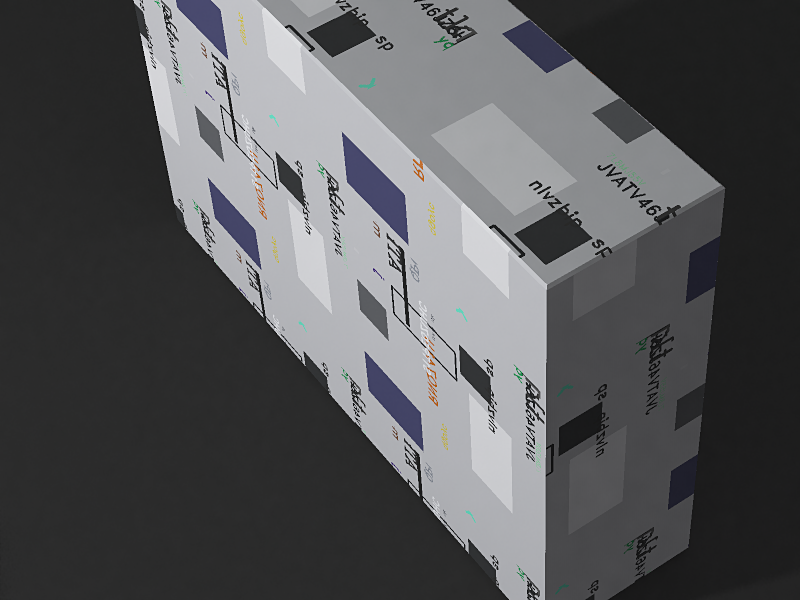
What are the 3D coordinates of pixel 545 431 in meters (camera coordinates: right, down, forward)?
(0.037, 0.034, 0.510)

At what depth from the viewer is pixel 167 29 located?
616mm

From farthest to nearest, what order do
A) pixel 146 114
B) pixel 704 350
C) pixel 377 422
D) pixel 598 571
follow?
pixel 146 114 → pixel 377 422 → pixel 598 571 → pixel 704 350

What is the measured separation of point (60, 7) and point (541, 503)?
13.81 inches

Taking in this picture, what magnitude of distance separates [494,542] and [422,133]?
0.462 ft

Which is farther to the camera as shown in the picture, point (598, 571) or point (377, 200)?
point (598, 571)

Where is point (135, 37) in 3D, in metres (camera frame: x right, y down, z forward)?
(-0.103, -0.103, 0.775)

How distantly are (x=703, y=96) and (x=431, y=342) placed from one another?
23.1cm

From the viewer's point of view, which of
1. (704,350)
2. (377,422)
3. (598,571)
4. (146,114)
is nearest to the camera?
(704,350)

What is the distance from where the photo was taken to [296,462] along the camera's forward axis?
25.04 inches

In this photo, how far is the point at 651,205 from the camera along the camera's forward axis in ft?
1.586

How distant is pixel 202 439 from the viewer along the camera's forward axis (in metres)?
0.644

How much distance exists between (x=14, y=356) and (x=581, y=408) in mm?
238

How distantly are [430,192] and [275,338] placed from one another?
7.17 inches

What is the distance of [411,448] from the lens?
0.608 m

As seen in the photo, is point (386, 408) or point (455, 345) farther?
point (386, 408)

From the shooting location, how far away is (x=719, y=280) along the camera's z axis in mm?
677

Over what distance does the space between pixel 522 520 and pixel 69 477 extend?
0.162m

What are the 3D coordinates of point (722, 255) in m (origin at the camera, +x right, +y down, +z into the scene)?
(0.111, -0.015, 0.684)

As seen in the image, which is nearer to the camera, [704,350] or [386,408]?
[704,350]

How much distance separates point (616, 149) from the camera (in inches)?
19.55

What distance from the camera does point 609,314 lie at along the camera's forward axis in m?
0.492

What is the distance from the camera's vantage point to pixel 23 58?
0.770m
